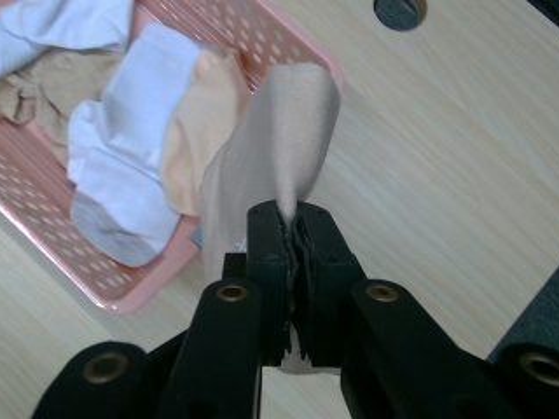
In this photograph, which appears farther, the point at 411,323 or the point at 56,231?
the point at 56,231

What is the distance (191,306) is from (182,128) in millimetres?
140

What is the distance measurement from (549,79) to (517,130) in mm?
58

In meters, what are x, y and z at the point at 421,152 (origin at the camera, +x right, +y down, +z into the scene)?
(0.123, -0.049, 0.339)

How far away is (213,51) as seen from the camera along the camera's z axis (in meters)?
0.306

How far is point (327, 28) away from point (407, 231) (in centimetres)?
19.2

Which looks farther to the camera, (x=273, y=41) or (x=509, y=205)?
(x=509, y=205)

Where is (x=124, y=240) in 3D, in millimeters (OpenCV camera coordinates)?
(-123, 24, 293)

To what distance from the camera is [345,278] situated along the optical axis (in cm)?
7.7

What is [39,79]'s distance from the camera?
0.292 m

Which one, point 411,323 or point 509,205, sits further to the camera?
point 509,205

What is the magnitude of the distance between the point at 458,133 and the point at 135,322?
1.042ft

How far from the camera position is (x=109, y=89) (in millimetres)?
281

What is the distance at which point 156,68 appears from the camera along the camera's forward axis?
0.300 meters

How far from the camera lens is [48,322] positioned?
0.944 ft

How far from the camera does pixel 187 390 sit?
49 millimetres

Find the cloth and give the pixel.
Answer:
(276, 149)

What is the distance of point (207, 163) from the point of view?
0.891 feet
